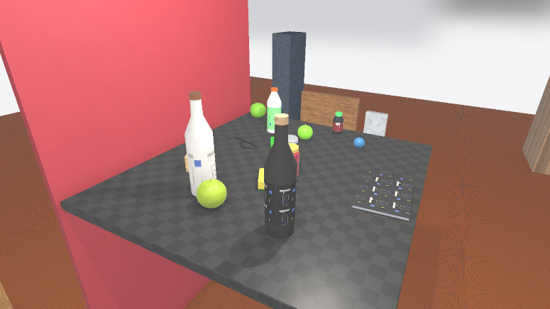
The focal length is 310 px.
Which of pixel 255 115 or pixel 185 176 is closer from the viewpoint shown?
pixel 185 176

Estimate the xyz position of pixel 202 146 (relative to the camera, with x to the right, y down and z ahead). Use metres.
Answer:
(-0.197, -0.022, 0.863)

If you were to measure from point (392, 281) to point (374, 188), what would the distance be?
1.160 ft

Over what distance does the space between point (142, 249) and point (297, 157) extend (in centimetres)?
71.5

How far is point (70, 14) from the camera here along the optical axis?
82.9 cm

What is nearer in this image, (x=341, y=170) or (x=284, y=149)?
(x=284, y=149)

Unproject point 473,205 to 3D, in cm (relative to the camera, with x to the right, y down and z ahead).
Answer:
(150.4, 38.5, 234.1)

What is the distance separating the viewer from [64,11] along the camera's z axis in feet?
2.67

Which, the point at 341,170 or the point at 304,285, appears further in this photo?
the point at 341,170

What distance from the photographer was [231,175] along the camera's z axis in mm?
1049

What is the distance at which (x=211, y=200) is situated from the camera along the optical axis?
84.1cm

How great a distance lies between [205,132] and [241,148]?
39.2 cm

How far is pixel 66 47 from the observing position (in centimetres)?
83.8

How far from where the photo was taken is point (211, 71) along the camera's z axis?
1.35 metres

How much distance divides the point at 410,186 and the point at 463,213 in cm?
161.7

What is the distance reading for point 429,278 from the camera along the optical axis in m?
1.71

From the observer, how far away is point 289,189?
0.71 m
